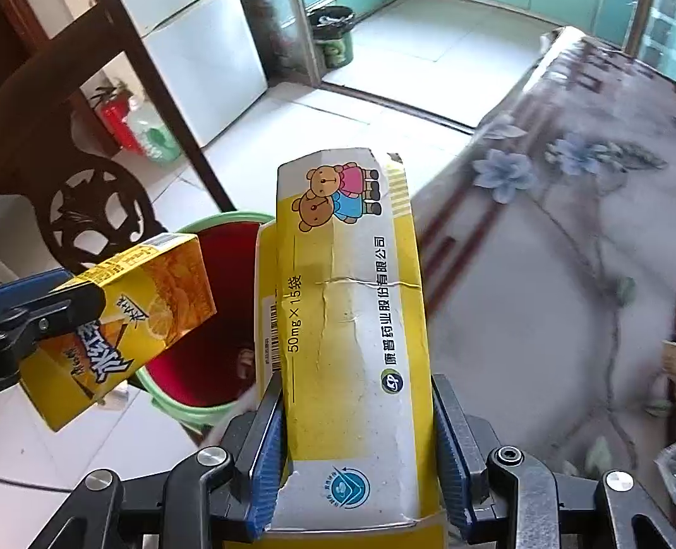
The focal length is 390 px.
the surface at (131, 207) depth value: 0.5 metres
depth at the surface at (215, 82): 1.5 metres
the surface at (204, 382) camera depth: 0.5 metres
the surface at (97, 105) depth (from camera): 1.5 metres
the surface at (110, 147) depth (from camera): 1.7 metres
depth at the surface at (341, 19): 1.6 metres
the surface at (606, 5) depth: 1.4 metres
